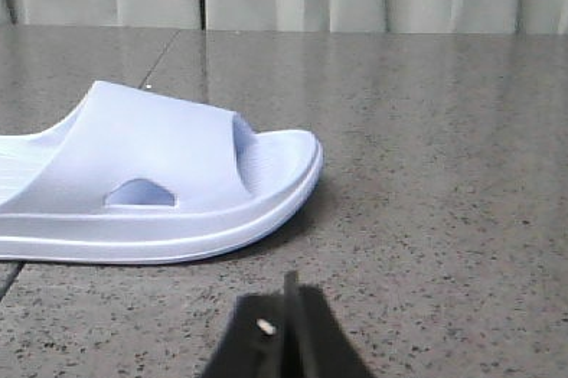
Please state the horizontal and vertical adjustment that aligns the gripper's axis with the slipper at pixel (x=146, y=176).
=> It's 58 mm left and 50 mm down in the gripper's frame.
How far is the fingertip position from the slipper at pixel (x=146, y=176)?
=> Close to 207 mm.
